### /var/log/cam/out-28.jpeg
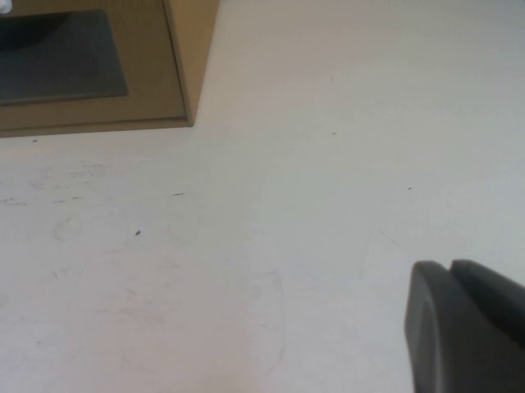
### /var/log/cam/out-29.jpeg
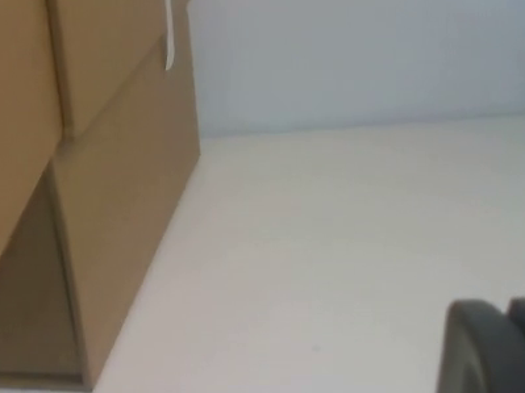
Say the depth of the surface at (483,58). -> about 74.2 centimeters
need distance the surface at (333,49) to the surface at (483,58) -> about 13.5 centimeters
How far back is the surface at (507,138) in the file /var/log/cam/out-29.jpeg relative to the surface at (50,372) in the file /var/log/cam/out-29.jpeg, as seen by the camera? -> about 29.1 centimeters
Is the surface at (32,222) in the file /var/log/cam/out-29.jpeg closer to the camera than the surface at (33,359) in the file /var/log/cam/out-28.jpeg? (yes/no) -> no
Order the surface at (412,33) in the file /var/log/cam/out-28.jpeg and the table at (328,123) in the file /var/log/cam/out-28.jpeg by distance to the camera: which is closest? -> the table at (328,123) in the file /var/log/cam/out-28.jpeg
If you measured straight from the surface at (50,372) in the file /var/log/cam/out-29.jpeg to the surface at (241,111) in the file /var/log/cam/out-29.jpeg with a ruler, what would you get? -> about 39.0 centimeters
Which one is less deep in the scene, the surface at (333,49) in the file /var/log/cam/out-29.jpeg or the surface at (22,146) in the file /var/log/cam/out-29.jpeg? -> the surface at (22,146) in the file /var/log/cam/out-29.jpeg
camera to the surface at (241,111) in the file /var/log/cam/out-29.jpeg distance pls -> about 75.3 centimeters
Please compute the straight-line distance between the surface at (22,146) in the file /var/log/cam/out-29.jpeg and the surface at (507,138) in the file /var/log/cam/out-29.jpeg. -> about 49.4 centimeters
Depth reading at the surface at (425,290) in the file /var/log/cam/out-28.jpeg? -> about 9.6 centimeters
